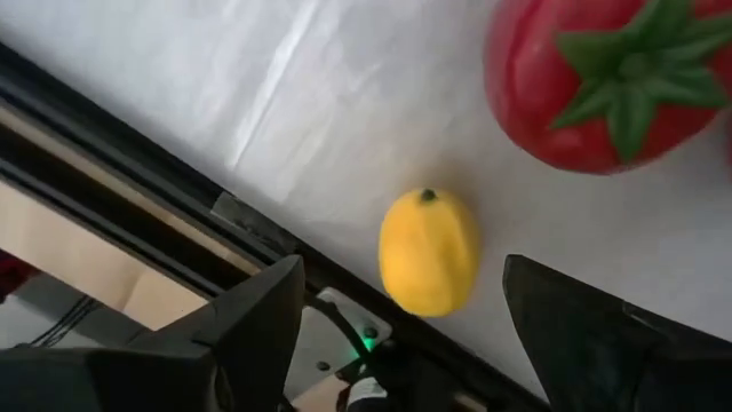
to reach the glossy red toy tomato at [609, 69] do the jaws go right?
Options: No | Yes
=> Yes
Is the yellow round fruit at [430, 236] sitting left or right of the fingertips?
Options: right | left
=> right
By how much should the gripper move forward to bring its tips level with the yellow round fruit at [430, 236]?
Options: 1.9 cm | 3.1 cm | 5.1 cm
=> 5.1 cm
